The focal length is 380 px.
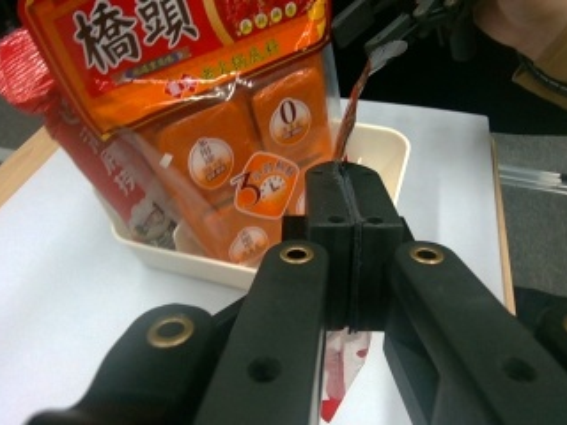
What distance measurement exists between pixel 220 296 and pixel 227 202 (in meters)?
0.093

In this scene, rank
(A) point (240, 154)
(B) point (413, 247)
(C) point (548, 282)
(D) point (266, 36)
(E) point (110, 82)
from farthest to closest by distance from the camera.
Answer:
(C) point (548, 282), (A) point (240, 154), (D) point (266, 36), (E) point (110, 82), (B) point (413, 247)

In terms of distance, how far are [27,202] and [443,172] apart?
45.0 centimetres

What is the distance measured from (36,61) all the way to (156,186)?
0.339 ft

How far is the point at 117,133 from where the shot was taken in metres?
0.242

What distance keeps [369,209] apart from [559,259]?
126.1 centimetres

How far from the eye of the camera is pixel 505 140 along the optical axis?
1402 millimetres

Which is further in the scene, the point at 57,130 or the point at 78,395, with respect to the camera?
the point at 78,395

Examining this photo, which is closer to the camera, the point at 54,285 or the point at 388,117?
the point at 54,285

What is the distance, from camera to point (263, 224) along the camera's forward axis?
12.43 inches

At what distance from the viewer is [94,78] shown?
0.727ft

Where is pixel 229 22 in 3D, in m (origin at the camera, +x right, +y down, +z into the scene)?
(-0.033, -0.119, 0.242)

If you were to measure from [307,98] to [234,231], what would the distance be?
0.116 metres

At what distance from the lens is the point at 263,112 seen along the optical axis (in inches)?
10.84

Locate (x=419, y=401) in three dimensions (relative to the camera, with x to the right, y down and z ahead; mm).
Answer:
(25, 35, 68)

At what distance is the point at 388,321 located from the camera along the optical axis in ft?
0.276

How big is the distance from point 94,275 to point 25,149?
0.862 ft

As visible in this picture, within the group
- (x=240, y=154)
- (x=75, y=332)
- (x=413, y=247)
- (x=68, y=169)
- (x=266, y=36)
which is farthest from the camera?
(x=68, y=169)

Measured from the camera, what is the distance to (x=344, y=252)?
88 millimetres

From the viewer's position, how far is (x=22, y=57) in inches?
8.45

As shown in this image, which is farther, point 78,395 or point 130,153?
point 78,395

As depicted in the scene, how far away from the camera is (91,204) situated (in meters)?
0.420

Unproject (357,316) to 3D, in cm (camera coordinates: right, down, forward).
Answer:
(1.8, 2.5, 9.1)
